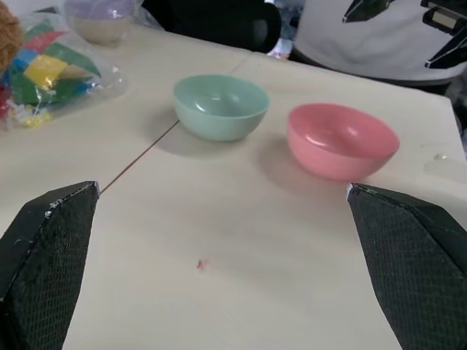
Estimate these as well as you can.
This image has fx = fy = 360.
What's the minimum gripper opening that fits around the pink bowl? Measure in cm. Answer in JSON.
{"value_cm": 12.5}
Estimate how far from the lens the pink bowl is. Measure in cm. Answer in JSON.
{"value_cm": 46.8}
